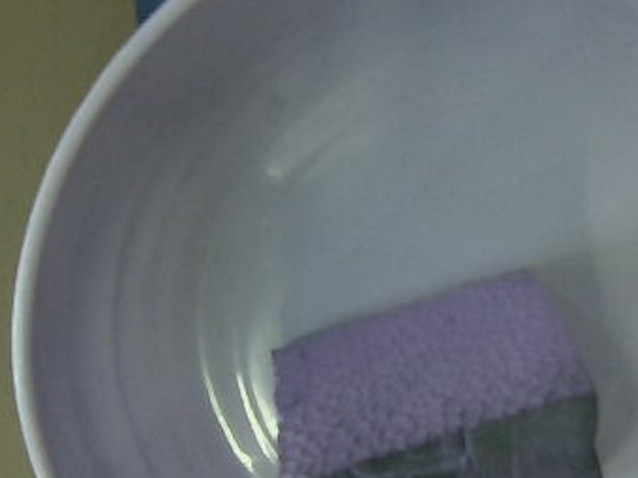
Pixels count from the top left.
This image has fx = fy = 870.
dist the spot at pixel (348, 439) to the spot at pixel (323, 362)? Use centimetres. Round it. Somewhere around 3 cm.
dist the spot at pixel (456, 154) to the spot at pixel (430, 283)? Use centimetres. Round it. Somewhere around 3 cm.
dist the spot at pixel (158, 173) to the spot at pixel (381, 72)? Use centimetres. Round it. Somewhere around 5 cm.
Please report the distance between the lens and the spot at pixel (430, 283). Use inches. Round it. Depth: 8 in.
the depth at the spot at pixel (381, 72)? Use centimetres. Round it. Around 18 cm.
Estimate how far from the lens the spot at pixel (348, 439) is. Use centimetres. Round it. Around 15 cm.
